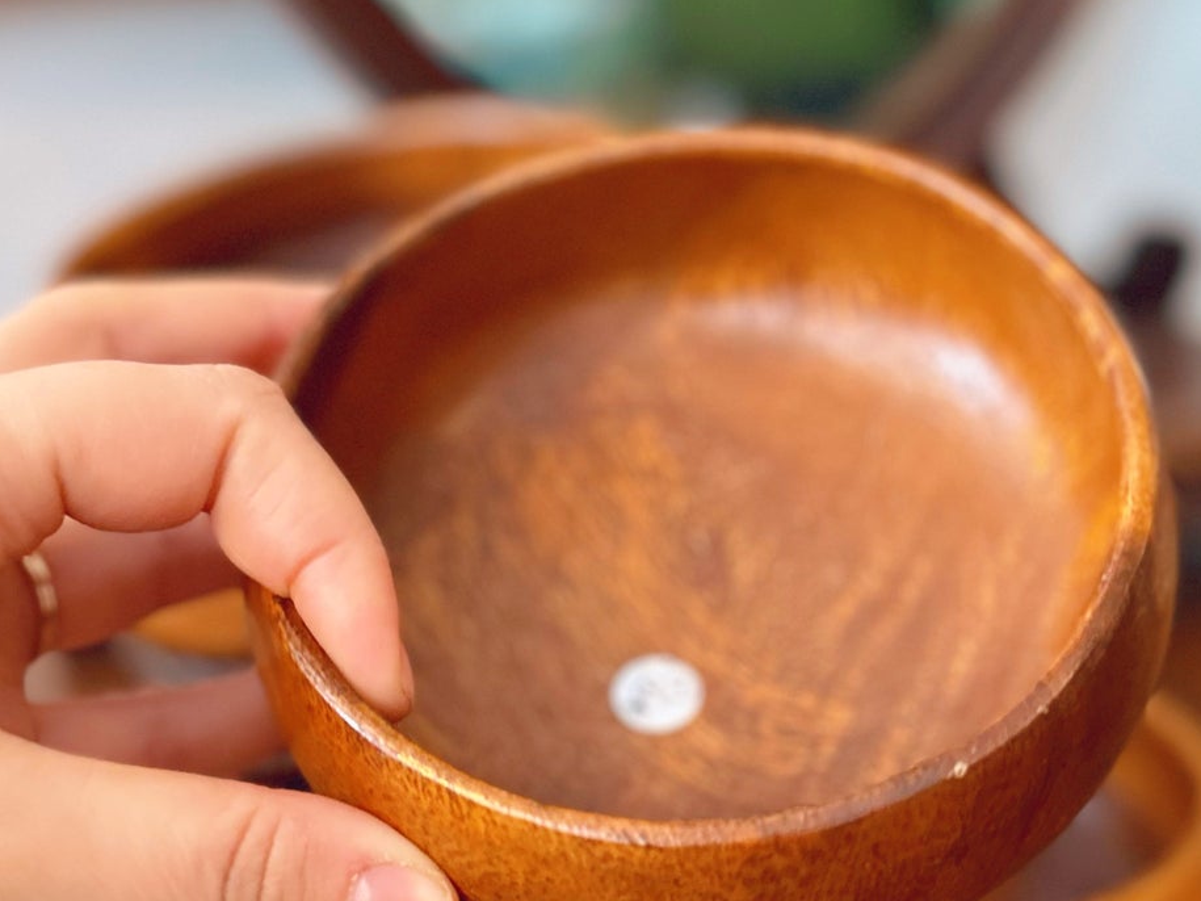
> Give me the width of the wooden bowl rim near x=890, y=787, please. In centimetres, please. Digits only.
12.4
